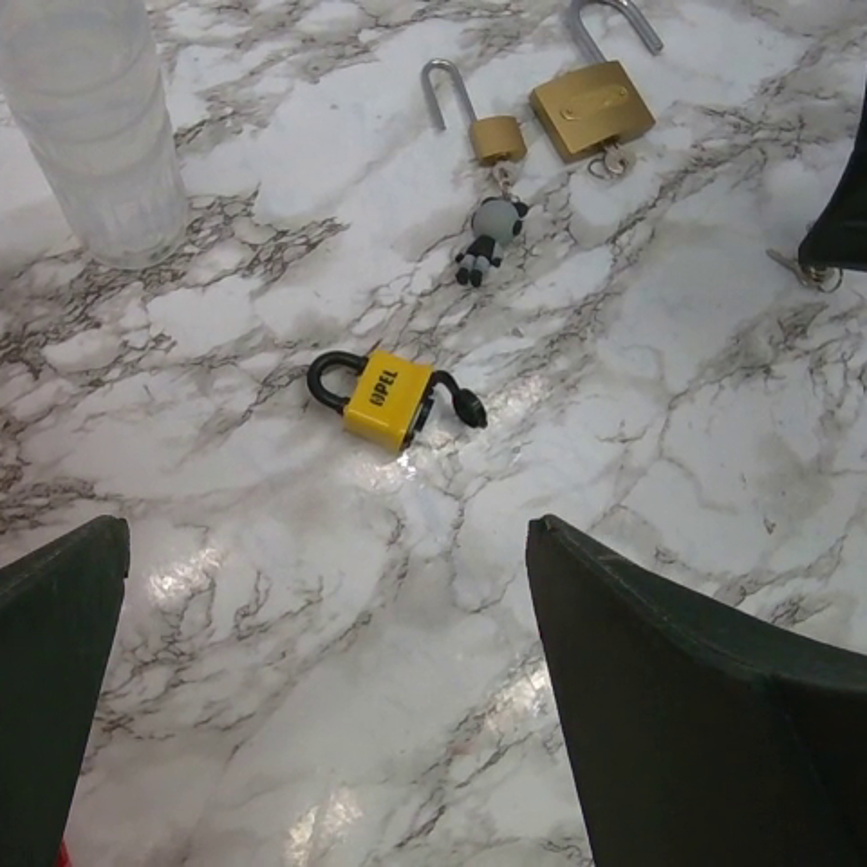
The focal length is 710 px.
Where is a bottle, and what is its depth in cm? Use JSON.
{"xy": [74, 62], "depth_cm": 25.4}
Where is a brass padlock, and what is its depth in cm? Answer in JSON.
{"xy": [497, 136], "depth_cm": 43.0}
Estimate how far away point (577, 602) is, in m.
0.118
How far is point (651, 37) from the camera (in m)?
0.475
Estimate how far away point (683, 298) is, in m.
0.433
